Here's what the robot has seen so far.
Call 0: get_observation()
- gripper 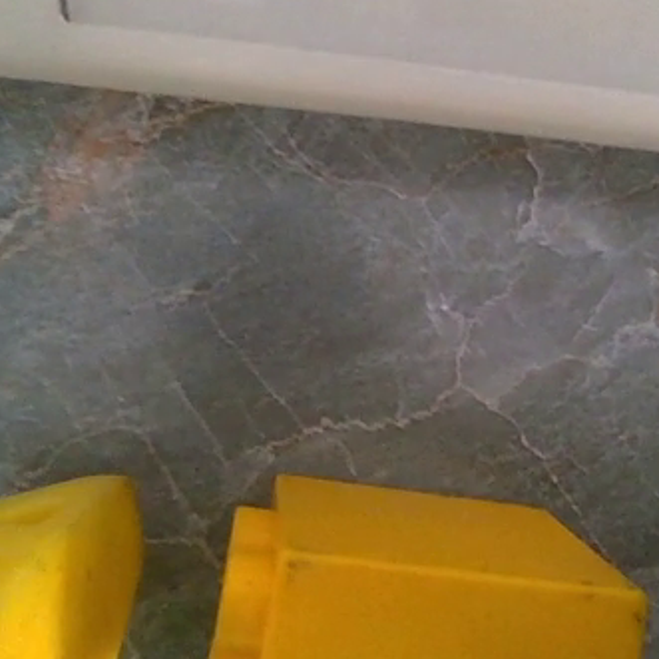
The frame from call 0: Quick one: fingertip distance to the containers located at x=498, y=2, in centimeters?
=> 6.0 cm away.
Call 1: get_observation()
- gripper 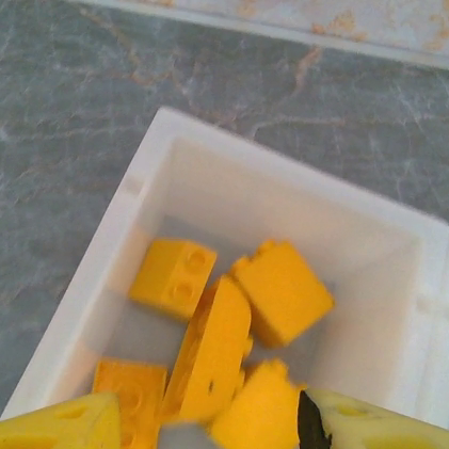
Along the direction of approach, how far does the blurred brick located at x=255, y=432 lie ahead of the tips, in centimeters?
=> Looks like 5.3 cm.
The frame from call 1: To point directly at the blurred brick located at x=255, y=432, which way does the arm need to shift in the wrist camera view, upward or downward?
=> Move the hand down.
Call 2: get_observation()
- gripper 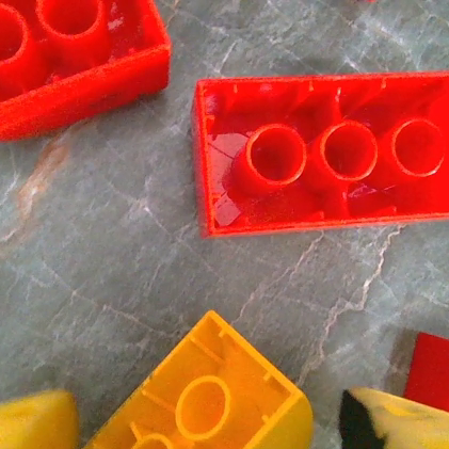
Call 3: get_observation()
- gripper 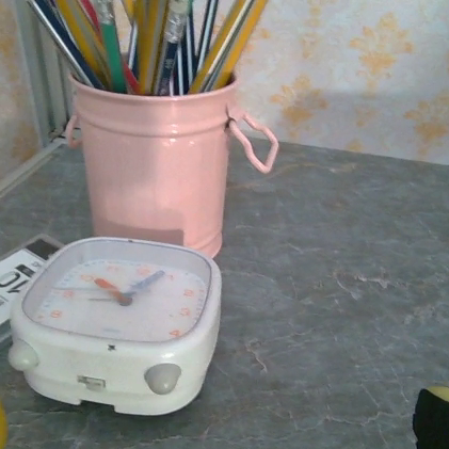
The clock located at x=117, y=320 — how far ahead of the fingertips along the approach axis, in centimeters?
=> About 8.7 cm.
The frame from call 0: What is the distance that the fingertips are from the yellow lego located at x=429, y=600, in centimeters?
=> I'd put it at 1.6 cm.
